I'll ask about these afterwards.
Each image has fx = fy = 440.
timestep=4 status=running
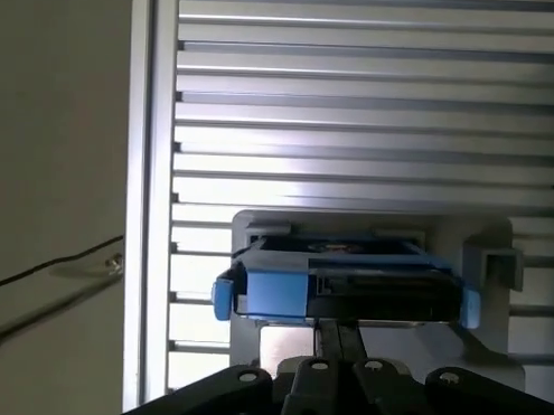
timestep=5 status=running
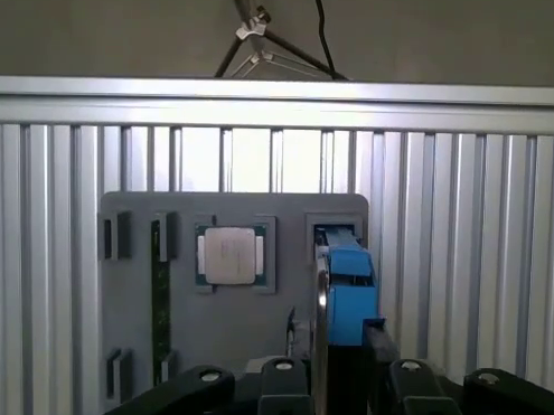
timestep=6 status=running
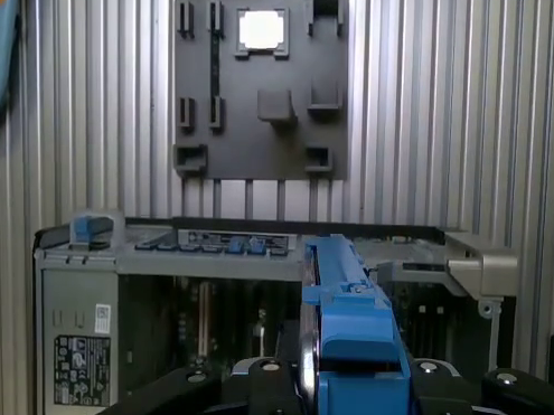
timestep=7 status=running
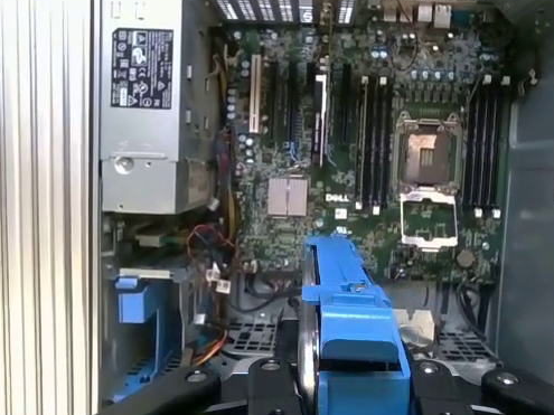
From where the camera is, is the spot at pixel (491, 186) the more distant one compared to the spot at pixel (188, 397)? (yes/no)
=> yes
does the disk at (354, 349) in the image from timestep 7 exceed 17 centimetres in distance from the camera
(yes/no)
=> no
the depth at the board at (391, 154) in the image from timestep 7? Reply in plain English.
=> 48.8 centimetres.
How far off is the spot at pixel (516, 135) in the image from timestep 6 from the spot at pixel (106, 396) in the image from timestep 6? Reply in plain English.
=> Estimated: 52.0 centimetres.
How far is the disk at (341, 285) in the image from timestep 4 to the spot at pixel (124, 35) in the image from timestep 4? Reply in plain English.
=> About 118.7 centimetres.
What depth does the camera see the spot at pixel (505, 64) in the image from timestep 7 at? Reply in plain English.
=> Looks like 46.6 centimetres.
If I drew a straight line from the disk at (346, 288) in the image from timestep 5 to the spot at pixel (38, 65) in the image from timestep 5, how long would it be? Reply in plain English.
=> approx 127.0 centimetres
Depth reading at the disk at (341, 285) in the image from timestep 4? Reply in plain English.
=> It's roughly 19.3 centimetres from the lens.
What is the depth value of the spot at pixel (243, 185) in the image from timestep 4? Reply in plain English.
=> It's about 34.9 centimetres away.
